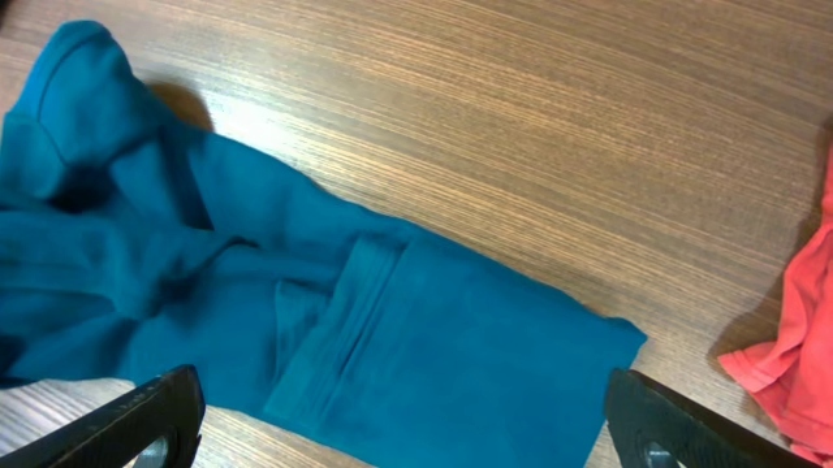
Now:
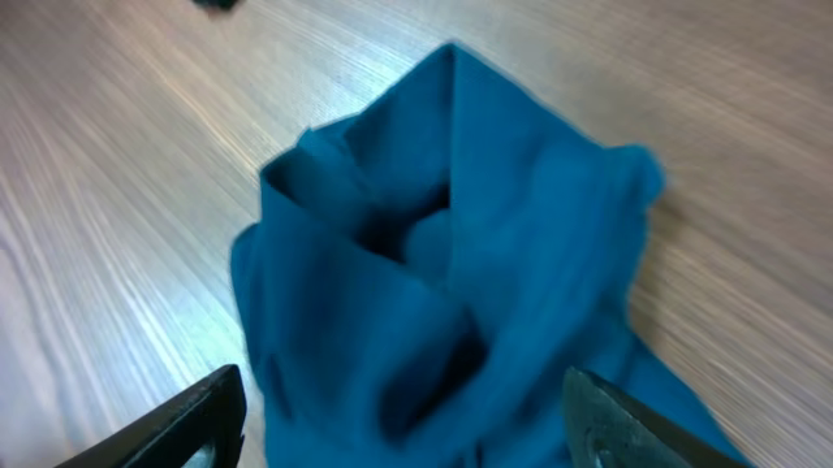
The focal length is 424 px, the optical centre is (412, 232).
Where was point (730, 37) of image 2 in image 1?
[382, 17]
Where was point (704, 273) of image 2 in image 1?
[406, 175]
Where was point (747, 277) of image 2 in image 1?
[429, 169]
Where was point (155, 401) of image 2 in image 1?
[13, 445]
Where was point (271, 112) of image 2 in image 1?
hidden
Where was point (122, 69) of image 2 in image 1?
out of view
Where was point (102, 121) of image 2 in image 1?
out of view
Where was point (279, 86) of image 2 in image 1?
hidden
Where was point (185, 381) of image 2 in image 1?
[41, 412]
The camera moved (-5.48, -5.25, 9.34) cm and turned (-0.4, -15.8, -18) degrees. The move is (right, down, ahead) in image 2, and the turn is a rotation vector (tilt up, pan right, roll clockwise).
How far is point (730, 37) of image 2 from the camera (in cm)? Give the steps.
In image 1: (382, 17)
Lens distortion: small
Without the rotation = (382, 17) rotated by (0.4, 15.8, 18) degrees = (571, 24)
Disparity in x = 571 − 730 = -159 px
Pixels from centre = 571 − 412 = 159 px
Depth = (focal length × move right − pixels from centre × move ahead) / disparity = (424 × (-5.48) − 159 × 9.34) / (-159) = (-2323.52 − 1485.06) / (-159) = -3808.58 / (-159) = 24.0 cm
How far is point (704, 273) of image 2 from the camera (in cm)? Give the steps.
In image 1: (406, 175)
Lens distortion: small
Without the rotation = (406, 175) rotated by (0.4, 15.8, 18) degrees = (543, 189)
Disparity in x = 543 − 704 = -161 px
Pixels from centre = 543 − 412 = 131 px
Depth = (focal length × move right − pixels from centre × move ahead) / disparity = (424 × (-5.48) − 131 × 9.34) / (-161) = (-2323.52 − 1223.54) / (-161) = -3547.06 / (-161) = 22.0 cm
